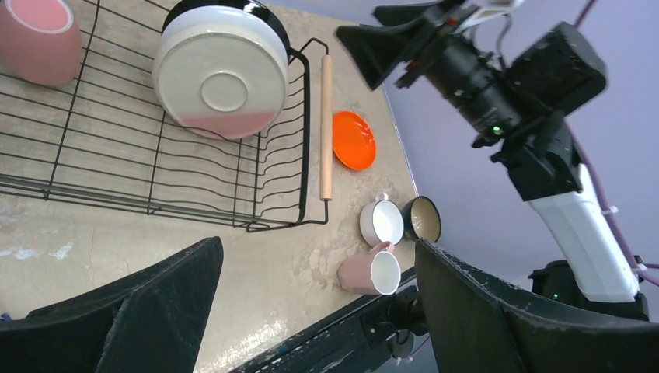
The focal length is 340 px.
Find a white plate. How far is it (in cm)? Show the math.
Position in the image: (221, 81)
Endpoints: (153, 80), (287, 80)
Apparent size = 287 − 153 = 134 px
Real size ≈ 19.8 cm
Depth = focal length × real size / apparent size = 340 × 19.8 / 134 = 50.2 cm
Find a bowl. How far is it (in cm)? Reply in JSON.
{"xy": [40, 30], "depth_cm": 37.2}
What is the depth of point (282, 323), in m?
0.604
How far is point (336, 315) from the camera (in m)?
0.680
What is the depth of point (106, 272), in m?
0.459
